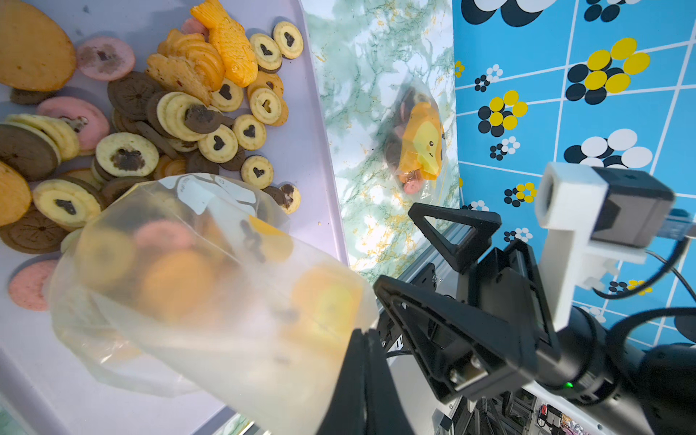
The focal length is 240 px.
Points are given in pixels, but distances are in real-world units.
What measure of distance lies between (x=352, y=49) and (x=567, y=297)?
12.67 inches

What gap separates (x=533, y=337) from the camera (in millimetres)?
133

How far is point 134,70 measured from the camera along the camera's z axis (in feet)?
0.577

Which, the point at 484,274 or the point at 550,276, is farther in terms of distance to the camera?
the point at 484,274

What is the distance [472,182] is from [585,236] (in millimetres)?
545

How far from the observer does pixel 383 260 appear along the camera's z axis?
0.420 meters

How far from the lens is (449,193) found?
0.564 m

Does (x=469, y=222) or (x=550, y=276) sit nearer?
(x=550, y=276)

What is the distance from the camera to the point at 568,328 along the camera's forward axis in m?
0.158

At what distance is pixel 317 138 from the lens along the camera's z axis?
289 millimetres

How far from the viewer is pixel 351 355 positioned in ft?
0.256

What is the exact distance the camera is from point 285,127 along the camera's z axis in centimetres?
26.2

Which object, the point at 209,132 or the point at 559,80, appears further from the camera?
the point at 559,80

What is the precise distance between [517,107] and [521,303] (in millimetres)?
494

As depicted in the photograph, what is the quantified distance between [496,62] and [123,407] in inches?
28.04

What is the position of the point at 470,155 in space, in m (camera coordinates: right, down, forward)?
(0.279, -0.116, 0.615)

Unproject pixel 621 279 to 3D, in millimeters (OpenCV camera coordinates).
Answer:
(539, 146, 501)
